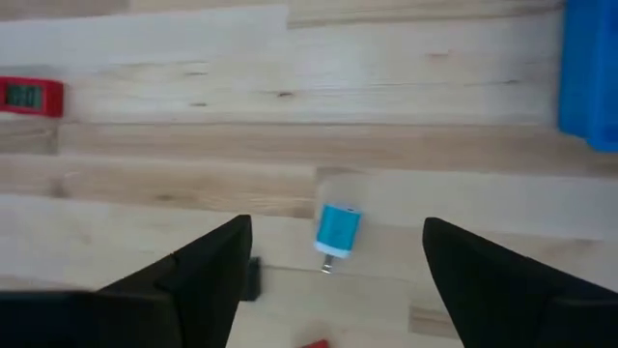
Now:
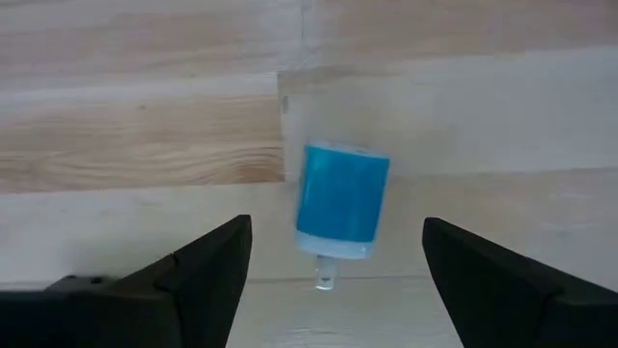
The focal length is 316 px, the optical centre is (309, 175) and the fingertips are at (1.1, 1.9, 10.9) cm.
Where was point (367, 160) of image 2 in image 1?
[348, 214]
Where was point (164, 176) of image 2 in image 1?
[256, 209]
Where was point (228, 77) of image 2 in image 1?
[292, 166]
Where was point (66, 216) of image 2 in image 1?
[204, 223]
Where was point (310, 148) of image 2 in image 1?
[326, 206]
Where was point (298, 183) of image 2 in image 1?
[320, 220]
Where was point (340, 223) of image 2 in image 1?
[334, 238]
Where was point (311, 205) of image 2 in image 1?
[324, 230]
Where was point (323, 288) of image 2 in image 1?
[327, 272]
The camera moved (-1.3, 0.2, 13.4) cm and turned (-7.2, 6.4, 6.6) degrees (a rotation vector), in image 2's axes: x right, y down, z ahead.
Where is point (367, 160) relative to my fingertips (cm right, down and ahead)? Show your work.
Match in image 1: (348, 214)
Lens distortion: small
Corrected for the turn = (348, 214) rotated by (7.2, -6.4, -6.6) degrees = (314, 171)
Shift in x = 314 − 367 = -53 px
Pixels from centre = 314 − 309 = 5 px
Depth = (focal length × move right − pixels from centre × move ahead) ÷ shift = (316 × (-1.3) − 5 × 13.4) ÷ (-53) = (-410.8 − 67) ÷ (-53) = -477.8 ÷ (-53) = 9.0 cm
Right of the camera = (x − centre x) × depth ÷ focal length = (367 − 309) × 9.0 ÷ 316 = 1.7 cm
Down from the camera = (y − centre y) × depth ÷ focal length = (160 − 175) × 9.0 ÷ 316 = -0.4 cm
From the fingertips = (right, down, depth) − fingertips = (1.7, -0.4, 9.0) − (1.1, 1.9, 10.9) = (0.6, -2.3, -1.9) cm
Between the fingers? no
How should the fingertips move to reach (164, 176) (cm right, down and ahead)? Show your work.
Match in image 1: (256, 209)
Lens distortion: small
Corrected for the turn = (256, 209) rotated by (7.2, -6.4, -6.6) degrees = (221, 178)
Shift in x = 221 − 164 = 57 px
Pixels from centre = 221 − 309 = -88 px
Depth = (focal length × move right − pixels from centre × move ahead) ÷ shift = (316 × (-1.3) − (-88) × 13.4) ÷ 57 = (-410.8 − (-1179.2)) ÷ 57 = 768.4 ÷ 57 = 13.5 cm
Right of the camera = (x − centre x) × depth ÷ focal length = (164 − 309) × 13.5 ÷ 316 = -6.2 cm
Down from the camera = (y − centre y) × depth ÷ focal length = (176 − 175) × 13.5 ÷ 316 = 0.0 cm
From the fingertips = (right, down, depth) − fingertips = (-6.2, 0.0, 13.5) − (1.1, 1.9, 10.9) = (-7.3, -1.9, 2.6) cm
Between the fingers? no
